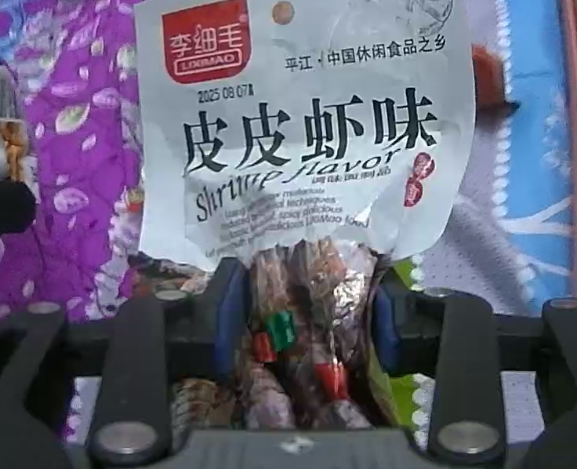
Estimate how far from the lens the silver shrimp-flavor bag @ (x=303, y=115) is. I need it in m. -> 0.158 m
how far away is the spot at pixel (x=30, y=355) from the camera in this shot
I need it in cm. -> 7.5 cm
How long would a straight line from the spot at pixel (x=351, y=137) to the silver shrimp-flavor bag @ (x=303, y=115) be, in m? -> 0.015 m
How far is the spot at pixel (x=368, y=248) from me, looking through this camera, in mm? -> 137 mm
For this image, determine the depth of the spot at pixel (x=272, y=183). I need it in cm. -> 15.6 cm
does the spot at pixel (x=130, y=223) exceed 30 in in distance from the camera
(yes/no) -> no
